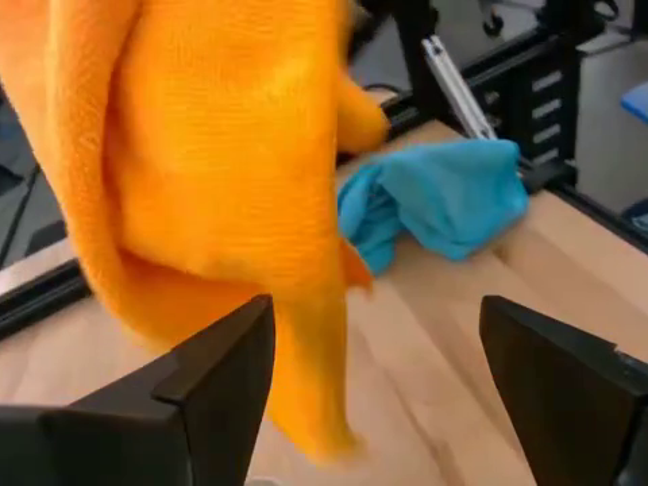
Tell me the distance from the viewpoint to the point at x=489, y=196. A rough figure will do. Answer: About 42 centimetres.
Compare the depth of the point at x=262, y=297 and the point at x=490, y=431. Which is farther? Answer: The point at x=490, y=431.
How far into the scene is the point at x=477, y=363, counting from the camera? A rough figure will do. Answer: About 33 centimetres.
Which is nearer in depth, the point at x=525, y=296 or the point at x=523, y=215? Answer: The point at x=525, y=296.
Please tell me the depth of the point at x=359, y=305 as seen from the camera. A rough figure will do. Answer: About 41 centimetres.
